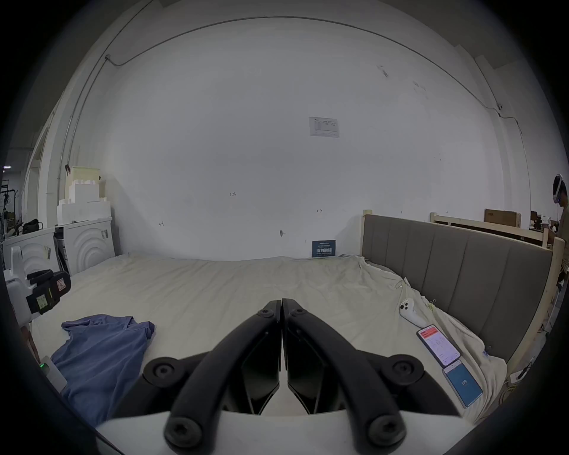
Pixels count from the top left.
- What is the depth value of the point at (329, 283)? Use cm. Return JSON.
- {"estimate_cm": 73.5}
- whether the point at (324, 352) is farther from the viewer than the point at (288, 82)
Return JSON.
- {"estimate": false}
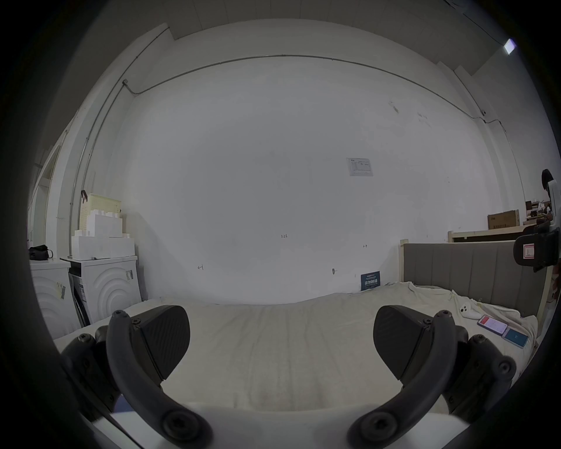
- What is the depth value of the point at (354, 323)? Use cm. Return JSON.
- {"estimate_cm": 63.8}
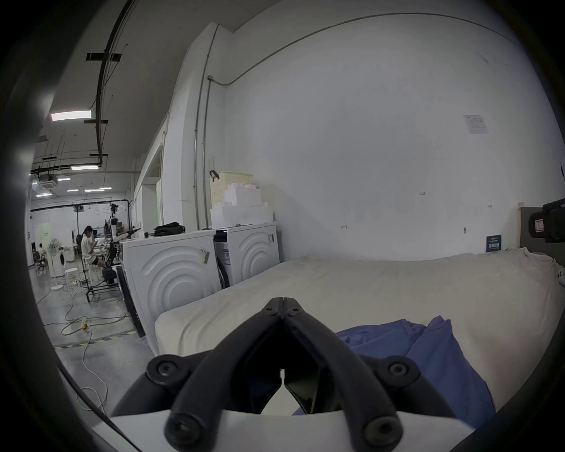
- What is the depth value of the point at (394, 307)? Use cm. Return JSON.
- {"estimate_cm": 47.8}
